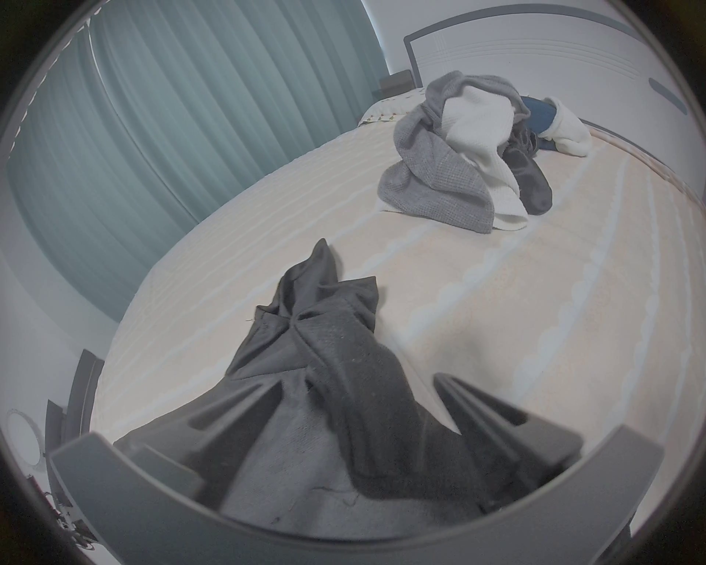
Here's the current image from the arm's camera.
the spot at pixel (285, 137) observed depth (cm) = 100.6
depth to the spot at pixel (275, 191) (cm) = 52.0
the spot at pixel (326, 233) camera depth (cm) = 25.4
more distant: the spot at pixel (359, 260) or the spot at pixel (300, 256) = spot at pixel (300, 256)
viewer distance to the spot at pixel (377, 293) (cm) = 15.1
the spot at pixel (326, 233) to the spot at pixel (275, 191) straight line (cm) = 39.0
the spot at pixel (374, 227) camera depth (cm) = 22.3
